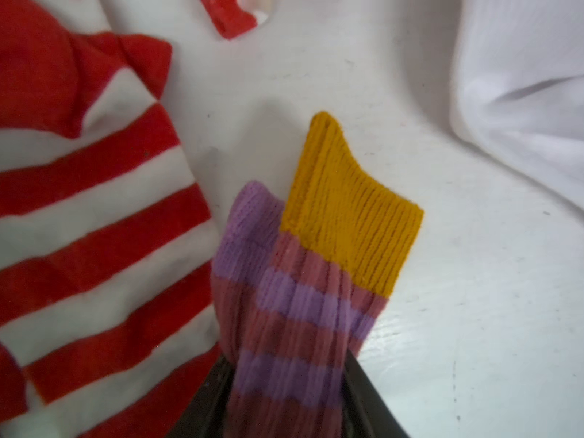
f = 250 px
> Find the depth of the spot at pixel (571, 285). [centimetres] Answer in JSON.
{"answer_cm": 12.6}
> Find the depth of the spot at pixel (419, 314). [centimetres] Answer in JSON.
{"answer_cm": 11.6}
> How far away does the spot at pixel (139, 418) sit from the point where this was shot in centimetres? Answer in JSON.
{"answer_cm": 8.9}
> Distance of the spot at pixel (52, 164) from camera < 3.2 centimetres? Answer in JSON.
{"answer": false}
